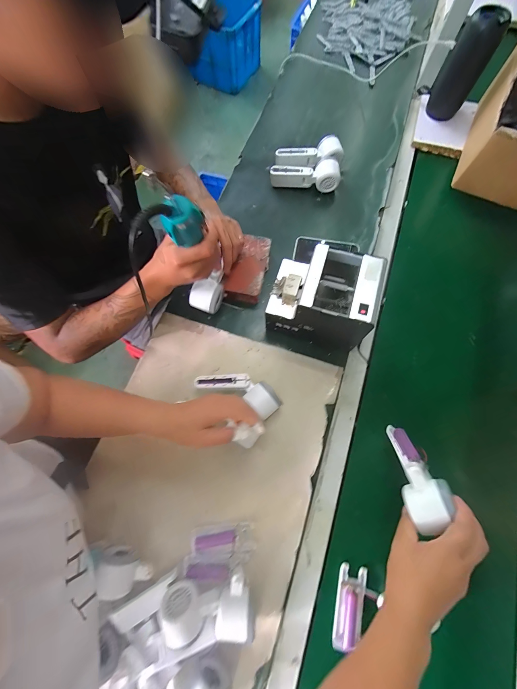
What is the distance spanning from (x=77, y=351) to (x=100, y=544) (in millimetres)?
326

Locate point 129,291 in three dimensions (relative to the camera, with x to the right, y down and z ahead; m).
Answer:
(-0.217, -0.089, 0.446)

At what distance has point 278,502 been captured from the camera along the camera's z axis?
46.1cm

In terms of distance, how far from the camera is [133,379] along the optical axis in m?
0.521

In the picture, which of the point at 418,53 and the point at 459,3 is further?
the point at 418,53

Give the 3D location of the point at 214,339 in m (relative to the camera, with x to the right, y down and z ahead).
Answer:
(-0.091, -0.010, 0.556)

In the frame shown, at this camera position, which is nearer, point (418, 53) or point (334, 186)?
point (334, 186)

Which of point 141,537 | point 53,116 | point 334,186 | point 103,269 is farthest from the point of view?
point 334,186

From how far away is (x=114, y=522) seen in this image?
1.507 feet

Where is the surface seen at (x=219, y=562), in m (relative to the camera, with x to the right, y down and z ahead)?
(-0.063, 0.352, 0.430)

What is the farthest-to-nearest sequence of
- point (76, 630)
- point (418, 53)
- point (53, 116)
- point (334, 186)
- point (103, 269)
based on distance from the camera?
point (418, 53)
point (334, 186)
point (103, 269)
point (53, 116)
point (76, 630)

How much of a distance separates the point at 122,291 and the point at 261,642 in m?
0.596

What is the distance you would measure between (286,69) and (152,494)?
1.156 meters

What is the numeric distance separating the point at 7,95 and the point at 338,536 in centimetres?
88.5

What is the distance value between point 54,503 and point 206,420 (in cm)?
16.1

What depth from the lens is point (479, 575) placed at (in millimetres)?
503

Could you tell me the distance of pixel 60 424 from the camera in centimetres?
34.1

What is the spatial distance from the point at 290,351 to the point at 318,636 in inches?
17.55

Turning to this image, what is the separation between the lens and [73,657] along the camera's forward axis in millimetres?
206

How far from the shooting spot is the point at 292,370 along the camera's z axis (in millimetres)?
539

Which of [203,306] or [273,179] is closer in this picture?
[203,306]

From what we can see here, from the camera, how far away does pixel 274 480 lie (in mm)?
480

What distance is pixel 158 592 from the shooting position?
40.8cm
